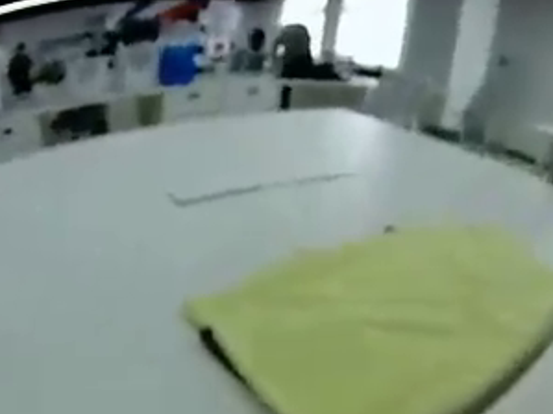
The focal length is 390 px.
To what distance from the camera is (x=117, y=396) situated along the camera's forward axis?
0.231 m

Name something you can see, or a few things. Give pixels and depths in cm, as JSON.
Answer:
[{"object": "yellow garment", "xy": [387, 339], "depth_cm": 27.3}]

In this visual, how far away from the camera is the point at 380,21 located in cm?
517.2

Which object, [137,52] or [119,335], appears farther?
[137,52]

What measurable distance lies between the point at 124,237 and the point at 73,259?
0.070m

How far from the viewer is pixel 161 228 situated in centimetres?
46.9

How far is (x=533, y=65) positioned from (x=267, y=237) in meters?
5.026

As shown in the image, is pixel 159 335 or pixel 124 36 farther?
pixel 124 36

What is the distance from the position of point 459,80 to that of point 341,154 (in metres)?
3.999

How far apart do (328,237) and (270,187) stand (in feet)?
0.582

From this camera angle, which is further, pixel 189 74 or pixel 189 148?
pixel 189 74

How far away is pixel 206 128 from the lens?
1023 mm

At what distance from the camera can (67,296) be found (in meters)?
0.338

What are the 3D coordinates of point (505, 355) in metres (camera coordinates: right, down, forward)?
(0.174, 0.111, 0.248)

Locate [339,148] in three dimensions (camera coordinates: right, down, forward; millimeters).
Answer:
(129, -125, 829)

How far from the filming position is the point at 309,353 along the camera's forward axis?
262 millimetres

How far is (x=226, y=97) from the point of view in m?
2.442

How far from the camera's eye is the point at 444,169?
747 millimetres
